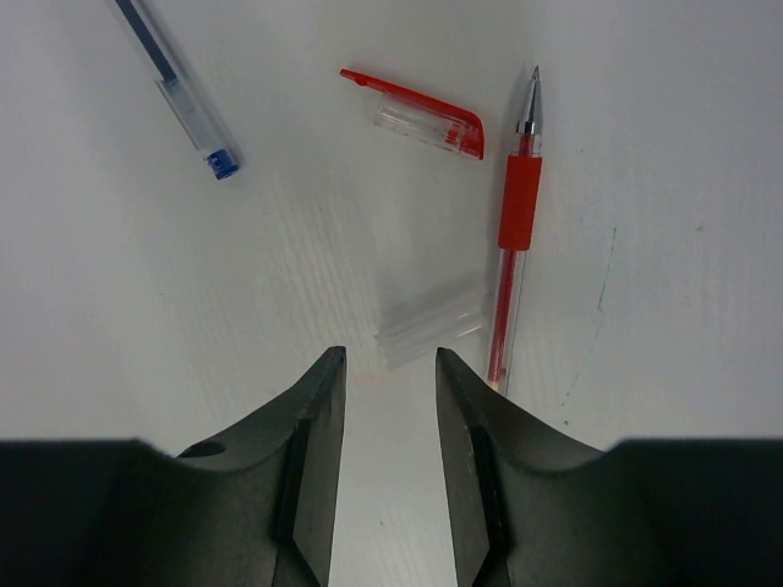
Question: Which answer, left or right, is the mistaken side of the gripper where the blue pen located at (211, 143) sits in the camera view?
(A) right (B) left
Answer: A

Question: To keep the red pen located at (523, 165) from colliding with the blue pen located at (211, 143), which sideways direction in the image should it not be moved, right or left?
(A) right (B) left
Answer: B

